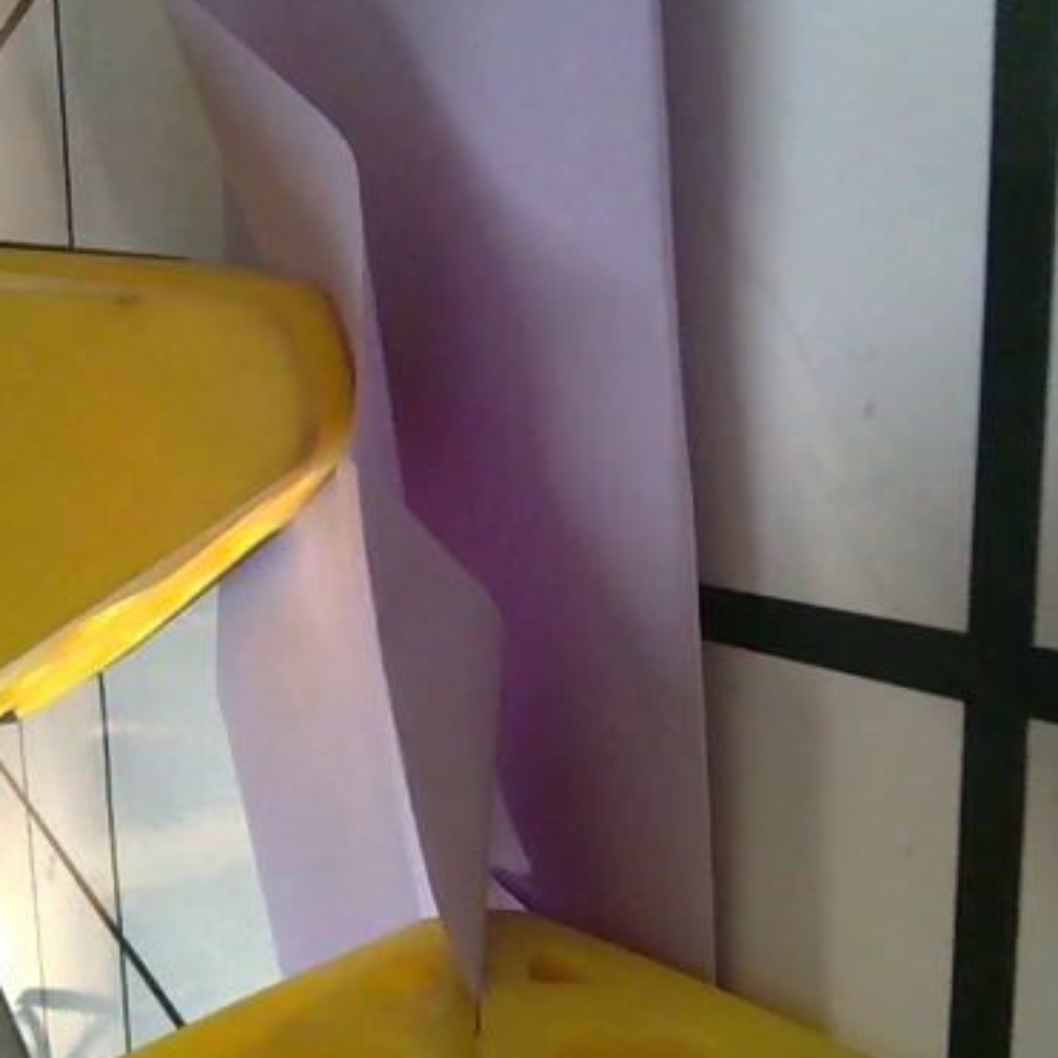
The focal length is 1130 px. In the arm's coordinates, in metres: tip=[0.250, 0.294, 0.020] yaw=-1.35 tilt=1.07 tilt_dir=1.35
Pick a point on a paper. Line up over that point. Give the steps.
Paper: pixel (429, 67)
Going straight down, the gripper lands at: (578, 948)
Gap right in the image ≈ -0.010 m
Gap up in the image ≈ 0.077 m
Image right, in the arm's axes = (cos(yaw), sin(yaw)) = (cos(-1.35), sin(-1.35)) = (0.219, -0.976)
Image up, in the arm's axes = (-sin(yaw), cos(yaw)) = (0.976, 0.219)
Move = gap right × image right + gap up × image up = -0.010 × (0.219, -0.976) + 0.077 × (0.976, 0.219) = (0.073, 0.027) m
New position = tip + move = (0.250, 0.294) + (0.073, 0.027) = (0.323, 0.321) m
Length of the move = √(0.073² + 0.027²) = 0.078 m
Lined up before moving (within 0.02 m)? 0.078 ≥ 0.02, so no
